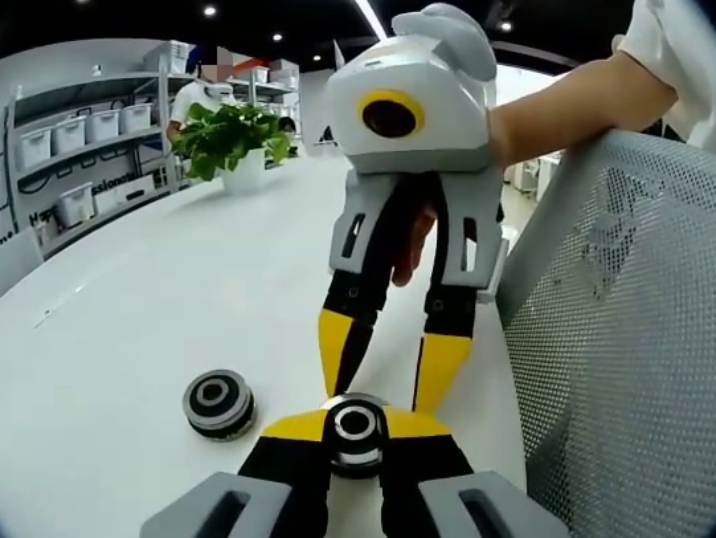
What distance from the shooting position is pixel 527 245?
0.233 meters

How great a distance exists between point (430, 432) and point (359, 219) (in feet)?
0.368

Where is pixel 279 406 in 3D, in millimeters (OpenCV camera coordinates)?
(-46, 79, 145)

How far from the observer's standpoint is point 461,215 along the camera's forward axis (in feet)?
0.409

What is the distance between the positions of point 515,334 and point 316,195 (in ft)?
1.759

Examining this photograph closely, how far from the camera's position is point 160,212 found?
702 mm

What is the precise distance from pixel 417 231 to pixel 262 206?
489mm

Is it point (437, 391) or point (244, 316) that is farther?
point (244, 316)

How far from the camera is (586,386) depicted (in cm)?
12.1

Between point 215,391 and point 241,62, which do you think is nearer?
point 215,391

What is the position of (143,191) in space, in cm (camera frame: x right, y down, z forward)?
(-185.7, -69.5, 183.7)

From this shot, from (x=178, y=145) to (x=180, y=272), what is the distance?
0.558 metres

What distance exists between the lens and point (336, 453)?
0.103 metres

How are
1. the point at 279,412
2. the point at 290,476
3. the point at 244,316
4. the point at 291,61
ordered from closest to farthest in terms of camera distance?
1. the point at 290,476
2. the point at 279,412
3. the point at 244,316
4. the point at 291,61

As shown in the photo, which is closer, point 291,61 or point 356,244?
point 356,244

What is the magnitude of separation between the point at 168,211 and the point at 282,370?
78.1 cm

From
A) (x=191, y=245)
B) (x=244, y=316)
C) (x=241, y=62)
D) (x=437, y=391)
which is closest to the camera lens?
(x=437, y=391)

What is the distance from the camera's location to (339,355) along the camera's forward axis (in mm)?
139

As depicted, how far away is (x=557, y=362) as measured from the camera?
0.153 m

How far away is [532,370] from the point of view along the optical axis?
172 mm

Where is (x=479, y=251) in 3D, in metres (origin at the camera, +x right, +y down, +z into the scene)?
(0.055, -0.009, 0.119)

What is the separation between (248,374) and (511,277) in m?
0.244

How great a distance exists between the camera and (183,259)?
0.349 meters
